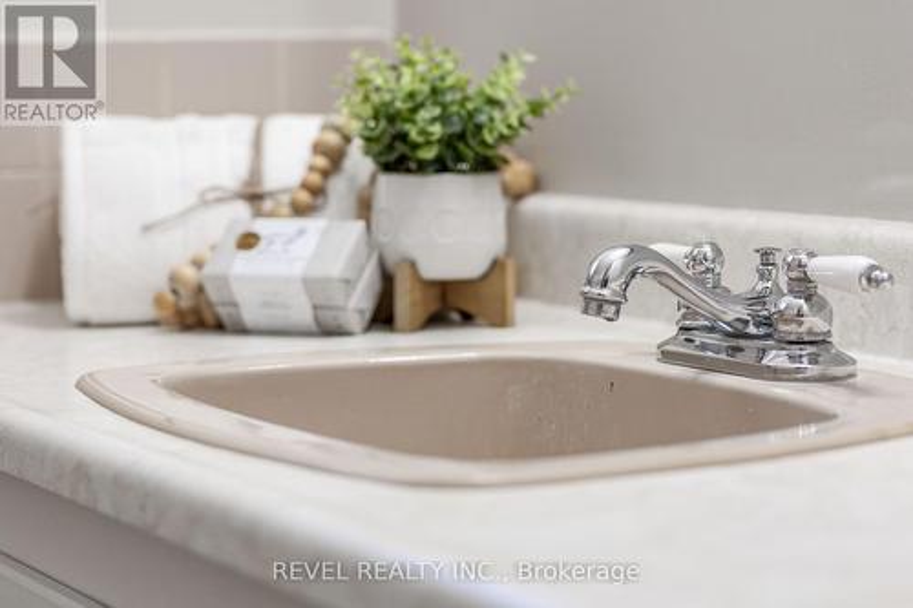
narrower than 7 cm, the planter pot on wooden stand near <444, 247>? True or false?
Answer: False
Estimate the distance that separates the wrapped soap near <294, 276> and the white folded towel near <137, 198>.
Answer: 18 cm
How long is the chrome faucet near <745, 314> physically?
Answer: 20 cm
